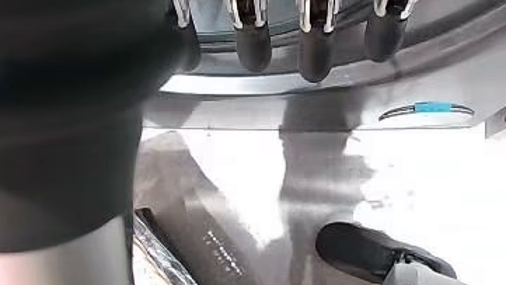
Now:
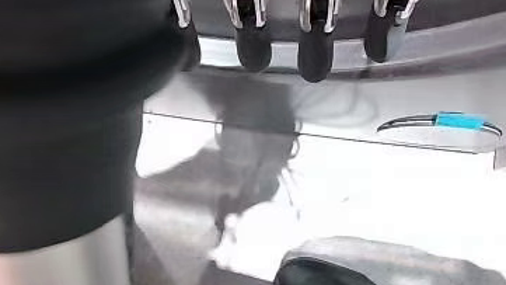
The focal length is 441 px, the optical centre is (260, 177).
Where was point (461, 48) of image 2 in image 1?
[398, 74]
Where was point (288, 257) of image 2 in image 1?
[325, 224]
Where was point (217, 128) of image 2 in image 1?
[259, 132]
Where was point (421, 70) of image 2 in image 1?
[381, 87]
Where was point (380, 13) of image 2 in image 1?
on the gripper
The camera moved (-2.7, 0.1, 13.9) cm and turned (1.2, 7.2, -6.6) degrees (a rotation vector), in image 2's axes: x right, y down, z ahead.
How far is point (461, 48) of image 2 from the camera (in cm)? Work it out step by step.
Same point in image 1: (398, 74)
Lens distortion: small
Corrected for the turn = (398, 74) rotated by (-1.2, -7.2, 6.6) degrees = (349, 100)
Parallax in x = 349 - 461 = -112 px
Pixels from centre = 349 - 260 = 89 px
Depth = (focal length * move right - pixels from centre * move ahead) / parallax = (441 * (-2.7) - 89 * 13.9) / (-112) = (-1190.7 - 1237.1) / (-112) = -2427.8 / (-112) = 21.7 cm
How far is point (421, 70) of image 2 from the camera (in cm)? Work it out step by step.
Same point in image 1: (381, 87)
Lens distortion: small
Corrected for the turn = (381, 87) rotated by (-1.2, -7.2, 6.6) degrees = (332, 110)
Parallax in x = 332 - 421 = -89 px
Pixels from centre = 332 - 260 = 72 px
Depth = (focal length * move right - pixels from centre * move ahead) / parallax = (441 * (-2.7) - 72 * 13.9) / (-89) = (-1190.7 - 1000.8) / (-89) = -2191.5 / (-89) = 24.6 cm
